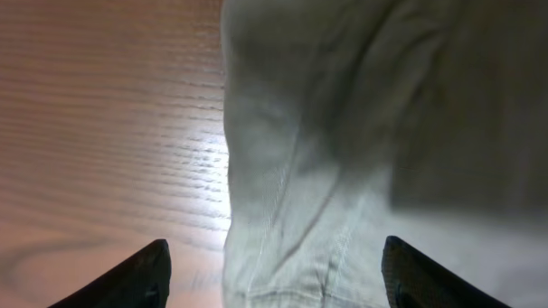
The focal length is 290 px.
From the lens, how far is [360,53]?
0.118 m

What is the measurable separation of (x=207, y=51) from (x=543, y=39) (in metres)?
0.129

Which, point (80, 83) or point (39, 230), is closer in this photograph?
point (80, 83)

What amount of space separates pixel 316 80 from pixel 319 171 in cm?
4.2

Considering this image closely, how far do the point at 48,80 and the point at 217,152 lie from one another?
8.8cm

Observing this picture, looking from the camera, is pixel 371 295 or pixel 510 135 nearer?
pixel 510 135

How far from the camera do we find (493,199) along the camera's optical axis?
13.4 centimetres

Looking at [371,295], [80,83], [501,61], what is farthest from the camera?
[371,295]

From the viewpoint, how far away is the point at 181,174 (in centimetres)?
15.0

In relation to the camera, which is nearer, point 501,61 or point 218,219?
point 501,61

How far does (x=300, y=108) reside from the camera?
0.426 feet

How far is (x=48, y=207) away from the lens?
0.170 meters

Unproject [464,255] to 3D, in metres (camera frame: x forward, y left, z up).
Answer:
(0.147, -0.096, -0.051)

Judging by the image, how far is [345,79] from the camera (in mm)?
123

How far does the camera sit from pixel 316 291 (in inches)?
6.48

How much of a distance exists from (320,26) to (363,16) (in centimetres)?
1.7

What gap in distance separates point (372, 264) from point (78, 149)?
0.544 feet

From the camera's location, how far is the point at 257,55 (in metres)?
0.124

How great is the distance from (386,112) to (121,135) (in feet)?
0.414

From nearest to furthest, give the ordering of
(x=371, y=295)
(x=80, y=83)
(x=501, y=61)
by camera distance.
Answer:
(x=501, y=61), (x=80, y=83), (x=371, y=295)

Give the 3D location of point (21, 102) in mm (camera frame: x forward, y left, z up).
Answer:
(147, 127, 26)

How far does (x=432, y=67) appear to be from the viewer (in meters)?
0.117

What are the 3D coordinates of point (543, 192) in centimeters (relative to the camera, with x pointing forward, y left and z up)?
(13.0, -12.0, -1.7)
